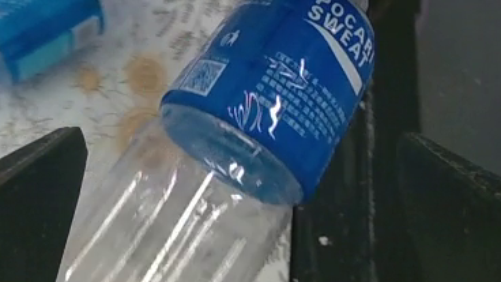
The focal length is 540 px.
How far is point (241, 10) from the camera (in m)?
0.20
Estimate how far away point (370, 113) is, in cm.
42.8
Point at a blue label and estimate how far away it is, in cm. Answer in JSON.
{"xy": [283, 72], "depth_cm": 17.5}
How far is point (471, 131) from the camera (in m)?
0.47
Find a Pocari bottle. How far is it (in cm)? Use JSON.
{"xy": [174, 237], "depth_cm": 33.5}
